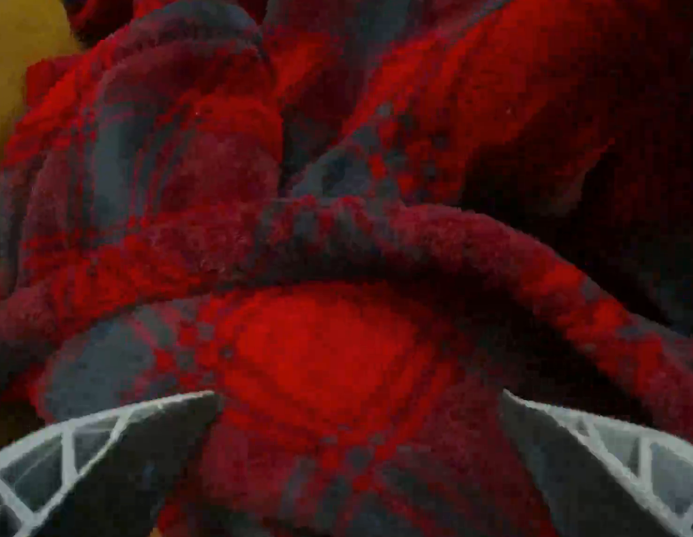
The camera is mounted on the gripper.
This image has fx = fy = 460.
> I'm wondering how far the spot at (259, 308) is from the spot at (55, 480). Measure in meters. Round it.
0.06
> Out of the spot at (13, 327) and the spot at (23, 480), which is closer in?
spot at (23, 480)
> what is distance of the spot at (259, 308) to the camera
Measure in meters. Round it.
0.12
> Pick the farther one: the spot at (55, 480) or the spot at (252, 426).
spot at (252, 426)
> What's the distance to the spot at (317, 321) from the camera position, in meters? Round it.
0.12
> depth of the spot at (354, 306)
Measure in meters. Round it.
0.12
